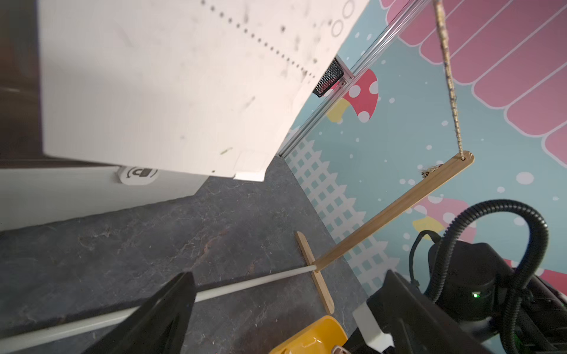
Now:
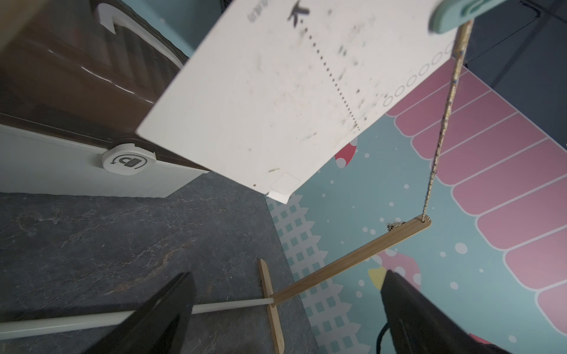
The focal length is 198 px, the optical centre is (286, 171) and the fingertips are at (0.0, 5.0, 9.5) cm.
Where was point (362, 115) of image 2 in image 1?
[308, 57]
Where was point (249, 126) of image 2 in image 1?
[162, 116]
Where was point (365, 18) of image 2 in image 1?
out of view
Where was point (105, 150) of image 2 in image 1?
[118, 168]
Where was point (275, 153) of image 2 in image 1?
[215, 135]
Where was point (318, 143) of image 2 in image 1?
[265, 108]
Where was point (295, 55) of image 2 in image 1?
[167, 12]
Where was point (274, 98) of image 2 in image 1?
[173, 72]
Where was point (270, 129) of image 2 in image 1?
[191, 111]
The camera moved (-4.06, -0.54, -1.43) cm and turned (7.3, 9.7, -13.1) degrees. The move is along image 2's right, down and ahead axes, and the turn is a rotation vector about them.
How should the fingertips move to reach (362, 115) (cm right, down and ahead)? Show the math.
Same point in image 1: (308, 57)
Lens distortion: small
Without the rotation = (308, 57) rotated by (-7.3, -9.7, 13.1) degrees = (295, 93)
Parallax in x = 295 - 362 = -67 px
Pixels from centre = 295 - 286 = 9 px
Depth = (focal length × move right - pixels from centre × move ahead) / parallax = (198 × (-4.06) - 9 × (-1.43)) / (-67) = (-803.88 - (-12.87)) / (-67) = -791.01 / (-67) = 11.8 cm
Right of the camera ≈ 4.5 cm
Down from the camera ≈ -3.1 cm
Offset = (right, down, depth) - fingertips = (4.5, -3.1, 11.8) - (0.0, 5.0, 9.5) = (4.5, -8.1, 2.3) cm
Is that point where the fingertips would close? no
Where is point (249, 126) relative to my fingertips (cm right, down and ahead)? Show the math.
Same point in image 1: (162, 116)
Lens distortion: small
Without the rotation = (162, 116) rotated by (-7.3, -9.7, 13.1) degrees = (131, 105)
Parallax in x = 131 - 249 = -118 px
Pixels from centre = 131 - 286 = -155 px
Depth = (focal length × move right - pixels from centre × move ahead) / parallax = (198 × (-4.06) - (-155) × (-1.43)) / (-118) = (-803.88 - 221.65) / (-118) = -1025.53 / (-118) = 8.7 cm
Right of the camera = (x - centre x) × depth / focal length = (249 - 286) × 8.7 / 198 = -1.6 cm
Down from the camera = (y - centre y) × depth / focal length = (126 - 171) × 8.7 / 198 = -2.0 cm
Offset = (right, down, depth) - fingertips = (-1.6, -2.0, 8.7) - (0.0, 5.0, 9.5) = (-1.6, -7.0, -0.8) cm
Is that point where the fingertips would close? no
